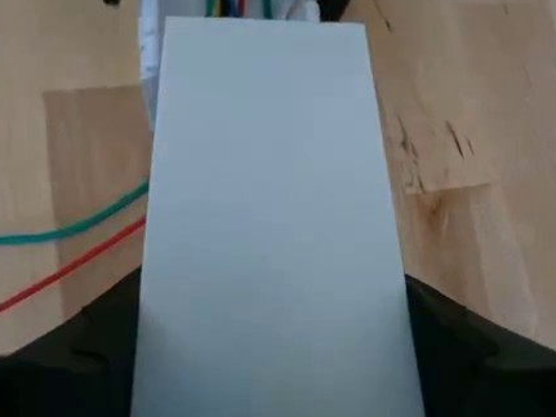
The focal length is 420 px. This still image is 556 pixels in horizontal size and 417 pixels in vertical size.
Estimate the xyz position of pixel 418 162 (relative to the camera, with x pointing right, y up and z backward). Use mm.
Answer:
(53, 18, -167)

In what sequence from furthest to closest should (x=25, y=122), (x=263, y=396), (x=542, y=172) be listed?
(x=542, y=172) > (x=25, y=122) > (x=263, y=396)

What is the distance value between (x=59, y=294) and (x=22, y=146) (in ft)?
0.17

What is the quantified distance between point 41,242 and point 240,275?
90 millimetres

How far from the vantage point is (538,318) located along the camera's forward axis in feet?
0.54

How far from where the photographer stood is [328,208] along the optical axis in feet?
0.25

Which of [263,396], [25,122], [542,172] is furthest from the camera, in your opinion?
[542,172]

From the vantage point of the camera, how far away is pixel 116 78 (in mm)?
144

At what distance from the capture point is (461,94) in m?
0.18

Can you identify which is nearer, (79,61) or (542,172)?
(79,61)

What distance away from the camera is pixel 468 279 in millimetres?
161

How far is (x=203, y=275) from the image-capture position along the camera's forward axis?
69mm

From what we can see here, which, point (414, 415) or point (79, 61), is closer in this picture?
point (414, 415)

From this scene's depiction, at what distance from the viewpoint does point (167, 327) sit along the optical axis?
0.217ft

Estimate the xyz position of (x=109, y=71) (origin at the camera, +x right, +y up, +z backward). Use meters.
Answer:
(-0.061, 0.049, -0.144)

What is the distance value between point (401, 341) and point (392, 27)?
0.14 meters

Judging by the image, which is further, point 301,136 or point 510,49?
point 510,49

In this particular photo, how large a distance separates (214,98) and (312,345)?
49 millimetres

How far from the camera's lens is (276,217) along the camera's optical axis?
0.07 meters

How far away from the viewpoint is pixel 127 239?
0.442 feet

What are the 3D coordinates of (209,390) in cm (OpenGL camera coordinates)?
(-1.1, -2.8, -6.4)

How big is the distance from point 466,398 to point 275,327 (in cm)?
3.0
